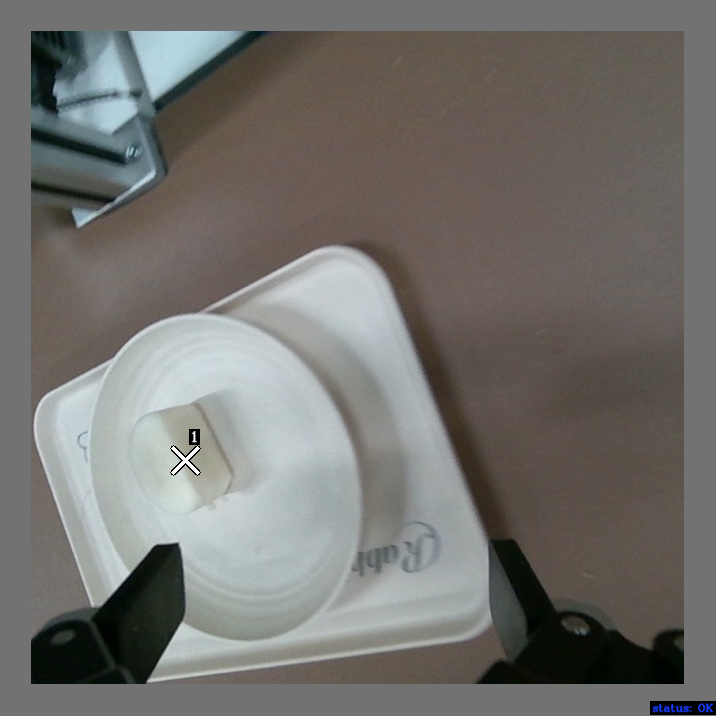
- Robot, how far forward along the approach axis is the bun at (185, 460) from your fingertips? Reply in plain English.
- About 13.4cm.
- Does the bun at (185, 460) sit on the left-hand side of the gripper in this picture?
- yes
